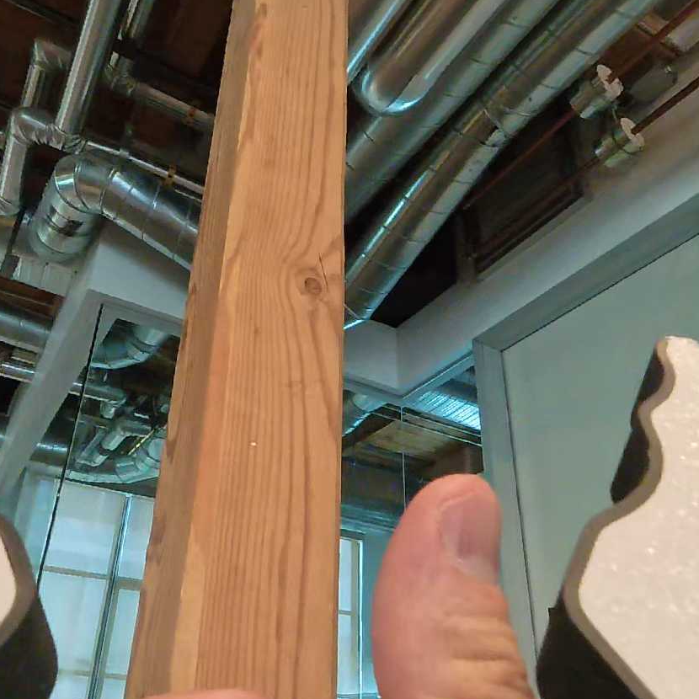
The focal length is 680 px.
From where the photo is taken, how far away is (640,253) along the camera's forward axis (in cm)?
209.6

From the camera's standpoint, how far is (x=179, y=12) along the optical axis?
2.315 m

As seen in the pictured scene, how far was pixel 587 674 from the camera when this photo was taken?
2.68 inches

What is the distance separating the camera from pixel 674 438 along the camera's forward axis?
96 mm

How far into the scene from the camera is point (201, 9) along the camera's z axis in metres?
2.244

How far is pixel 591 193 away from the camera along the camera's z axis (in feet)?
7.401
